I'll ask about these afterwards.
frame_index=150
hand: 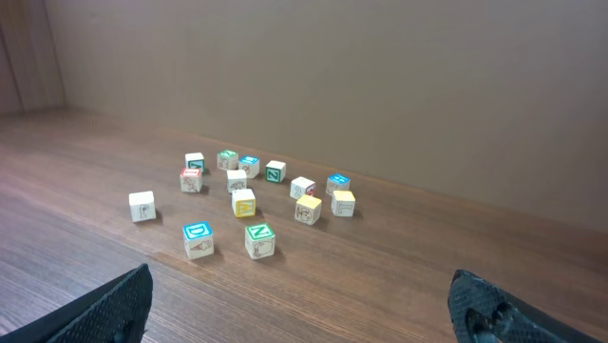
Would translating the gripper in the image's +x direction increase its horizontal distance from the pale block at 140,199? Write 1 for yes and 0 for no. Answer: 1
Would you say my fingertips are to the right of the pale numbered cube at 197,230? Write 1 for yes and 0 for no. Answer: 1
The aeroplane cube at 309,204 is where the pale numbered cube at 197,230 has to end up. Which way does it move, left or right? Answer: right
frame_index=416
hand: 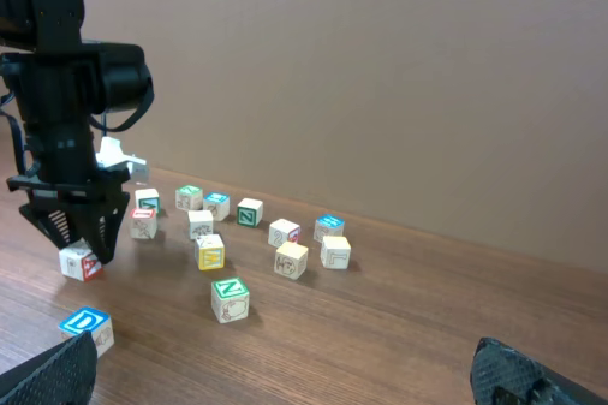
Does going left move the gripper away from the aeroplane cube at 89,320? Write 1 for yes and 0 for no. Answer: 0
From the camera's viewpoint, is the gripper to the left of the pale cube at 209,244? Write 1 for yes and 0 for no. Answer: 0
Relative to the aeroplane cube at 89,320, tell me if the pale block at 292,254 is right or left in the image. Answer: right
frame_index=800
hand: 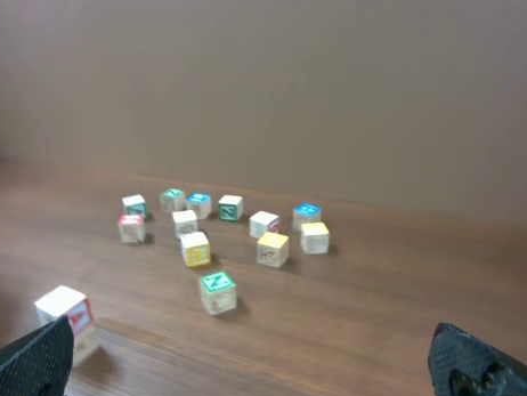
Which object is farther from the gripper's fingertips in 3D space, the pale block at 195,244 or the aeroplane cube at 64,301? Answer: the pale block
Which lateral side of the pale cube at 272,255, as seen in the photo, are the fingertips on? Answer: left
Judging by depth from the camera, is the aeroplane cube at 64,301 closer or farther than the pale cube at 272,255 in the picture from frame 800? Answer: closer
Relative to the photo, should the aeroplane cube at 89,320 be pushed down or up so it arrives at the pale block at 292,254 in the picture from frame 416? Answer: up
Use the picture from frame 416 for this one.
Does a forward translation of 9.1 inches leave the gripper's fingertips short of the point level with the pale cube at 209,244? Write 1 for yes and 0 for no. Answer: 1
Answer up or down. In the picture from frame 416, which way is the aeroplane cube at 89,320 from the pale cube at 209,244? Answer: down
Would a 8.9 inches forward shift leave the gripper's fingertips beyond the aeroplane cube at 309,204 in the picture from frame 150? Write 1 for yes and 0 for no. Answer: 0
